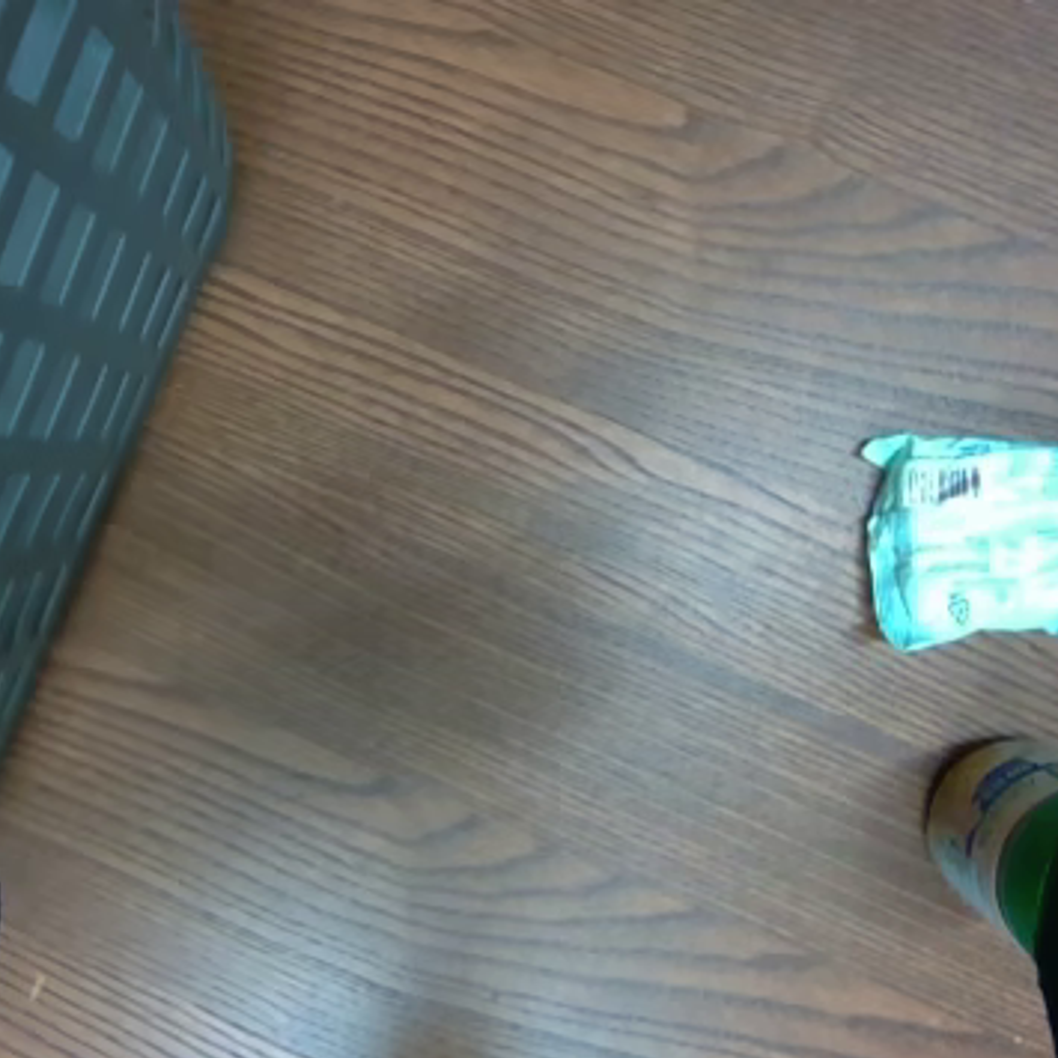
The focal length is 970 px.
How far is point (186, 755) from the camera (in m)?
0.393
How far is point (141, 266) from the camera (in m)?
0.294
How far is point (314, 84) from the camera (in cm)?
38.0
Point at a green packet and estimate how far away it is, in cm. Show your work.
Pixel: (1032, 537)
Edge pixels: (1044, 631), (1054, 447)
Apparent size = sqrt((1054 - 1044)**2 + (631 - 447)**2) = 184 px
True size ~ 6.6 cm
Depth = focal length * true size / apparent size = 970 * 6.6 / 184 = 34.8 cm
